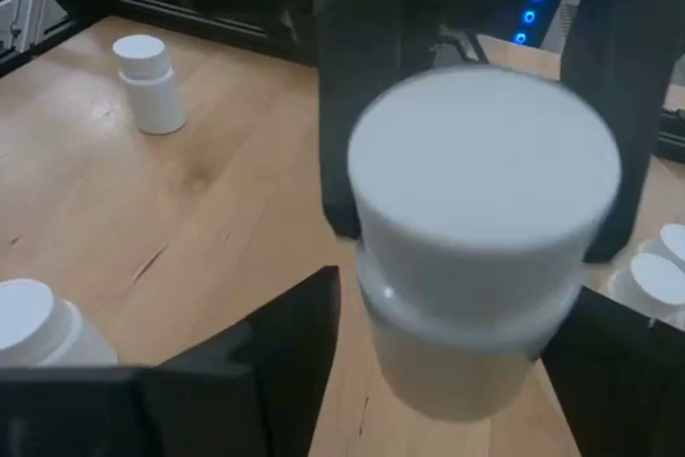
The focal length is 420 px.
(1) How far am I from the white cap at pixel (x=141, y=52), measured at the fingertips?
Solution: 32.4 cm
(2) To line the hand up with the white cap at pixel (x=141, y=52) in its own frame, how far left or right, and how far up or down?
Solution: 20.2 cm to the left and 7.0 cm up
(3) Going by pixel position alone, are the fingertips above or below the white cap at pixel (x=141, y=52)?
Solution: below
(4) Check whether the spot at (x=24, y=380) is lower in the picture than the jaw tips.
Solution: yes
